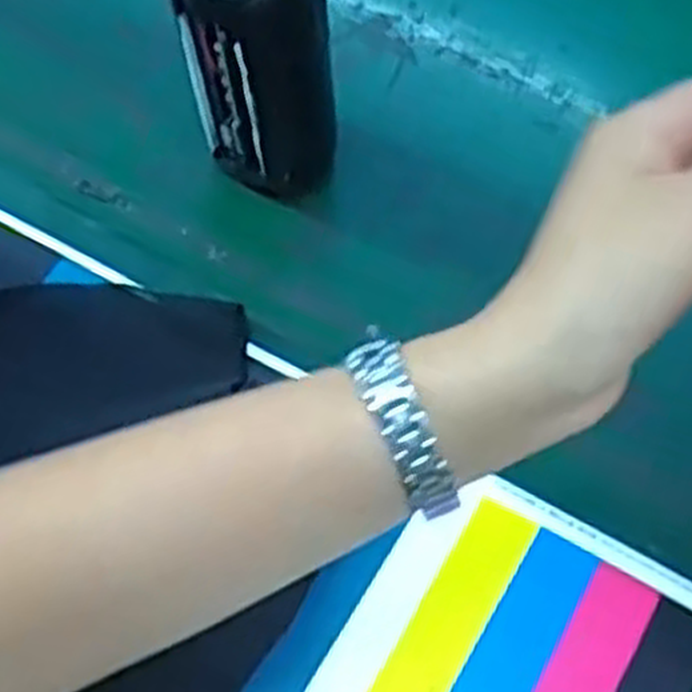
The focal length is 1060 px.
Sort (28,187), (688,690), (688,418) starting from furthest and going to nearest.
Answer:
(28,187)
(688,418)
(688,690)

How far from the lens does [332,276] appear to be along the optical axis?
504 millimetres

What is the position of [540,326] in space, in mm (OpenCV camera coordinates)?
(55, -6, 300)

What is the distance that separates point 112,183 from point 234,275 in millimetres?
89

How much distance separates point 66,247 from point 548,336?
281mm

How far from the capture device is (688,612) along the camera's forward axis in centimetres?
41.4

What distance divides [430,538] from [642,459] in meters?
0.101

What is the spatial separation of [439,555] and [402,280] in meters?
0.140

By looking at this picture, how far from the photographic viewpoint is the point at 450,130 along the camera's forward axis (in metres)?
0.554

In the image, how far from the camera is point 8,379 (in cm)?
45.2

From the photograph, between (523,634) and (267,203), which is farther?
(267,203)

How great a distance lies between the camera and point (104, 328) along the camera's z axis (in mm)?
471

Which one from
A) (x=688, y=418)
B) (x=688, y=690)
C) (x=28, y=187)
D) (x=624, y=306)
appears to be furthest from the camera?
(x=28, y=187)

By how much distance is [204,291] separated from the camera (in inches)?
19.66

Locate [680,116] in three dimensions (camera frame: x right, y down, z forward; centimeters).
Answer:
(10.5, -7.2, 33.1)

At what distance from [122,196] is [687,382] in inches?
11.23

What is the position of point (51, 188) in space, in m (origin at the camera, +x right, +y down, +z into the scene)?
(-0.145, -0.077, 0.527)

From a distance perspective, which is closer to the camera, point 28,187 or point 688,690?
point 688,690

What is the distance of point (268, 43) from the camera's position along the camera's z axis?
44.2cm

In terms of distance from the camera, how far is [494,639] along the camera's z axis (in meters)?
0.411

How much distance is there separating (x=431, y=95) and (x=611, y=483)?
234mm

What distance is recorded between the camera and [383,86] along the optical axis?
22.44 inches
